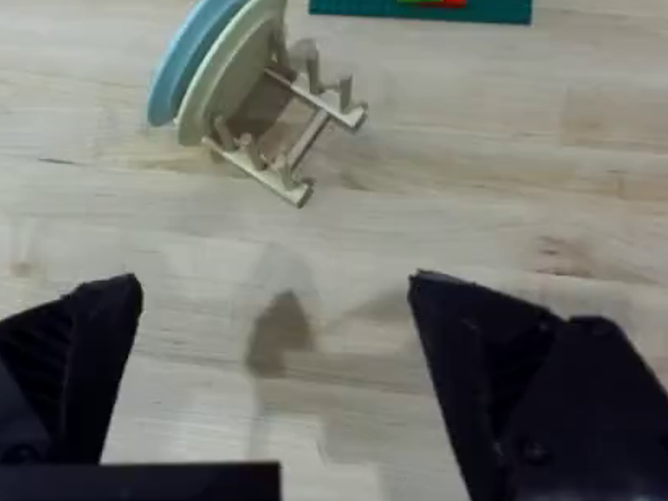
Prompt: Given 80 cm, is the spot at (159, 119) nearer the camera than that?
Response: Yes

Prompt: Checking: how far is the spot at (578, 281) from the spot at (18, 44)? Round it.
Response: 45 cm

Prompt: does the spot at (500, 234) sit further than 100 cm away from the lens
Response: No

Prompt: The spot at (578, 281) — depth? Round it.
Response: 42 cm

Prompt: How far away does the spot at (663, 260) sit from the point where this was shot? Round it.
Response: 42 cm

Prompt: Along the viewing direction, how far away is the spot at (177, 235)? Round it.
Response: 42 cm

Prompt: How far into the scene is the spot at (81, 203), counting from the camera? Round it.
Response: 43 cm

